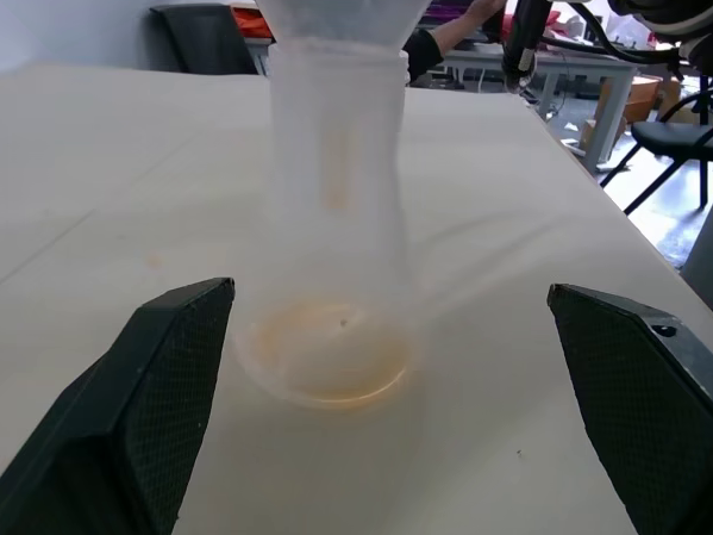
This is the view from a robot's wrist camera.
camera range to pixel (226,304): 9.5 centimeters
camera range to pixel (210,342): 8.4 centimeters
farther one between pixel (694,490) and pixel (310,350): pixel (310,350)
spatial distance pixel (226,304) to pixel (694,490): 8.2 centimeters
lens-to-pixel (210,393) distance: 8.4 centimeters
